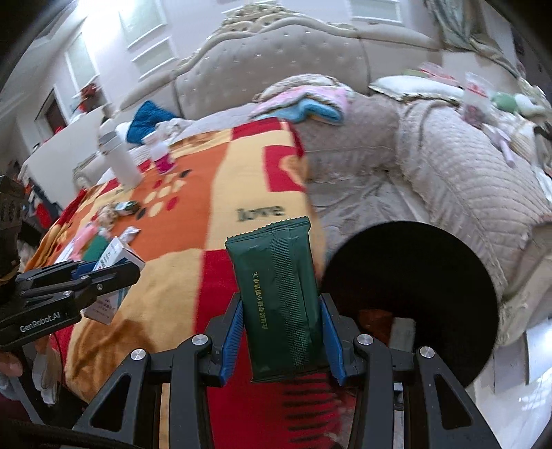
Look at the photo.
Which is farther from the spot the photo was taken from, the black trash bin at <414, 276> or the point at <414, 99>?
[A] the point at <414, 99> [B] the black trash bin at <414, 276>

[A]

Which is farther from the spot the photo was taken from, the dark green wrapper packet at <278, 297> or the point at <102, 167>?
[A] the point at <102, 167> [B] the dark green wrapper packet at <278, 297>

[A]

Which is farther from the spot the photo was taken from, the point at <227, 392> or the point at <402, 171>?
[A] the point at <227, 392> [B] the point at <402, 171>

[B]

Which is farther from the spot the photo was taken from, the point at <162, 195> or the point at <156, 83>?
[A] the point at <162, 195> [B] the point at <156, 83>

[B]

